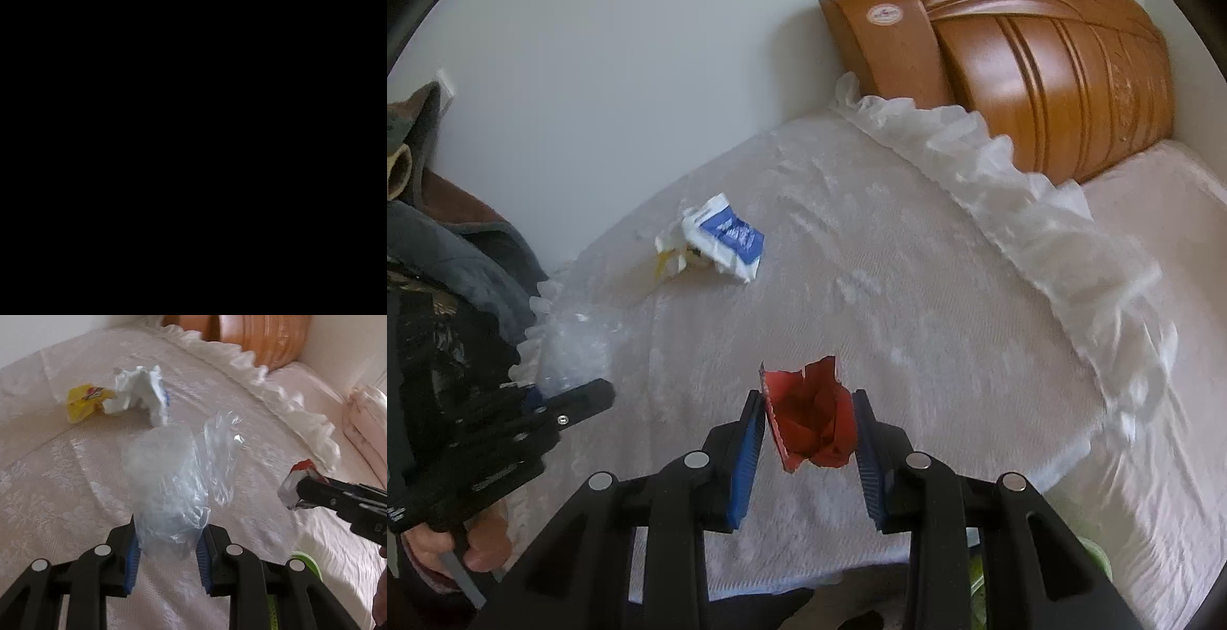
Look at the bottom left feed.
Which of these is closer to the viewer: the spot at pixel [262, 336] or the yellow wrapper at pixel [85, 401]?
The yellow wrapper at pixel [85, 401].

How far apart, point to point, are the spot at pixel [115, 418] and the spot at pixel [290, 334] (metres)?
About 1.197 m.

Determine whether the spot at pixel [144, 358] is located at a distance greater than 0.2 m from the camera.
Yes.

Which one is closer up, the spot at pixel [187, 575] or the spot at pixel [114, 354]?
The spot at pixel [187, 575].

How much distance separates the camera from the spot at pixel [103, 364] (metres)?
About 0.307 m.

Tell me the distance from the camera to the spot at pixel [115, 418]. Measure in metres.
About 0.250 m.

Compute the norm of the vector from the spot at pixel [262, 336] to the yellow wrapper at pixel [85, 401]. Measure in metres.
About 0.805 m.

